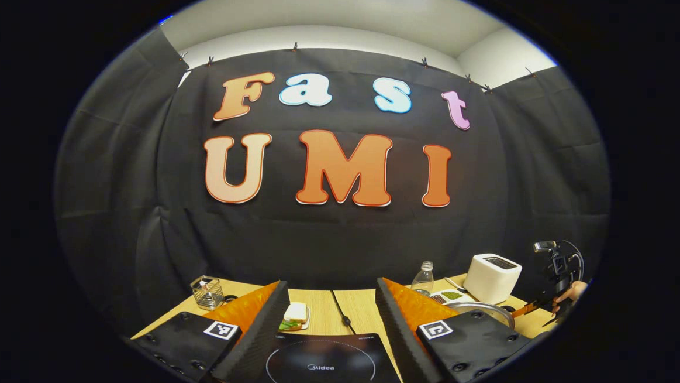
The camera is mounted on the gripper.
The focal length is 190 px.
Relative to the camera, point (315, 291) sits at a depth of 572 millimetres.
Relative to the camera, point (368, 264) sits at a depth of 675 millimetres.
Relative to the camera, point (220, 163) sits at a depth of 616 millimetres.
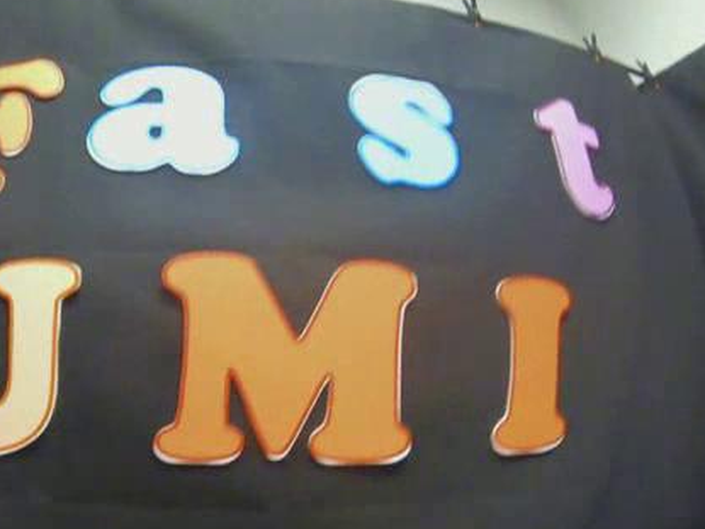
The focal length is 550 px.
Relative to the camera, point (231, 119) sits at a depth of 850 millimetres.
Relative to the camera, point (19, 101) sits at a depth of 757 millimetres.
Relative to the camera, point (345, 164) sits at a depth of 869 millimetres.
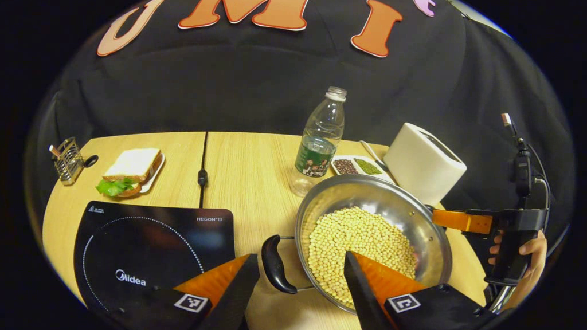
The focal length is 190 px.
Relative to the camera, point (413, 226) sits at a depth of 262 millimetres.
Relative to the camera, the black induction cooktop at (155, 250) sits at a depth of 130 millimetres.
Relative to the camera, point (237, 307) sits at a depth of 72 millimetres.
